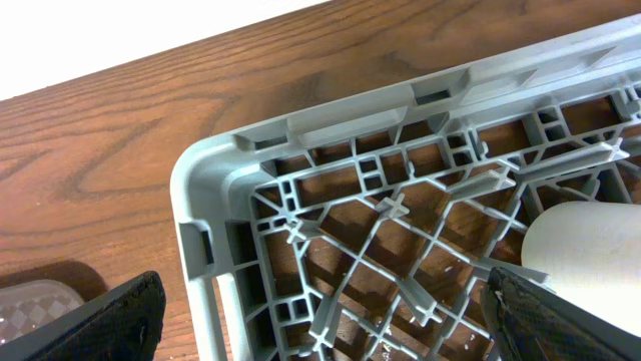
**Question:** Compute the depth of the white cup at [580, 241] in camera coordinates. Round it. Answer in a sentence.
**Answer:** It's about 6 in away.

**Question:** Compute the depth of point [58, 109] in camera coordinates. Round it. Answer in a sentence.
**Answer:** It's about 12 in away.

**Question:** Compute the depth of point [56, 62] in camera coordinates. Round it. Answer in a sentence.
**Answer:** It's about 11 in away.

